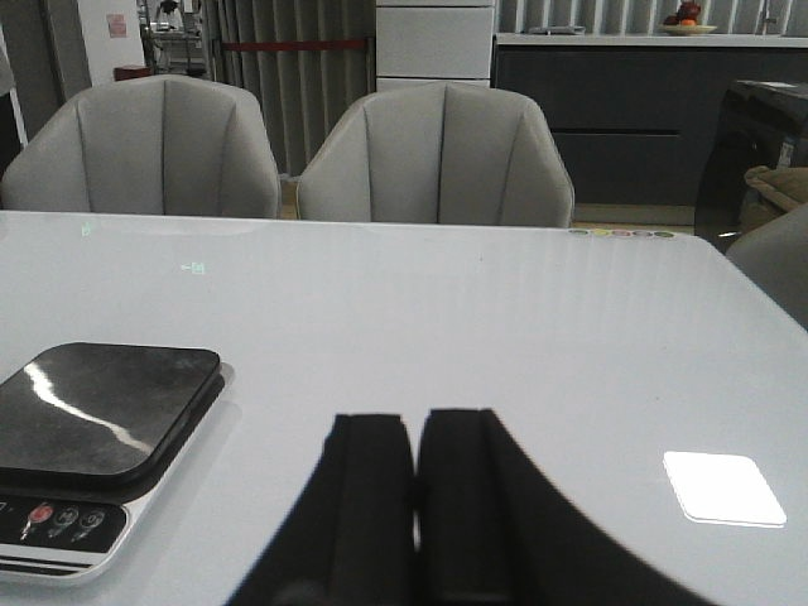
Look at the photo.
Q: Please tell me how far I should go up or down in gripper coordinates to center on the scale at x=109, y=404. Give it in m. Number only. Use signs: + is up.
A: -0.139
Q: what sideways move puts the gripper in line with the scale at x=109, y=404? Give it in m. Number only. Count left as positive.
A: 0.191
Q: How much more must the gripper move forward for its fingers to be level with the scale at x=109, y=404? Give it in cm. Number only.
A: 24.9
